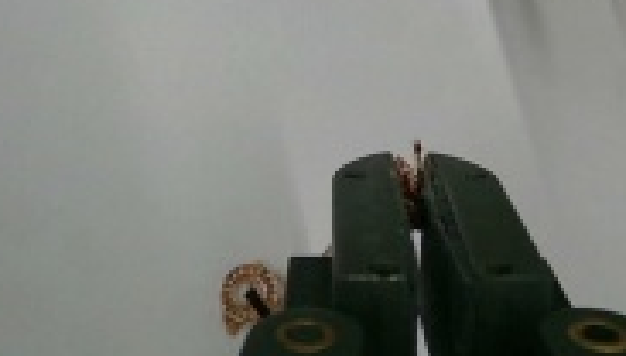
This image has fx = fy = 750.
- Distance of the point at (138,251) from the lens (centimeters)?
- Its depth is about 16 centimeters.
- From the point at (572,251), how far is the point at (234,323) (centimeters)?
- The distance is about 8 centimeters.
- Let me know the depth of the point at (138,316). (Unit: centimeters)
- Somewhere near 16 centimeters.
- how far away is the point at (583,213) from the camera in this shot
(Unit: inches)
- Roughly 7 inches.
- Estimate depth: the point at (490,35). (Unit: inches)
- It's 7 inches away.
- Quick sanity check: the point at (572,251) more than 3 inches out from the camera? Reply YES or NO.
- YES
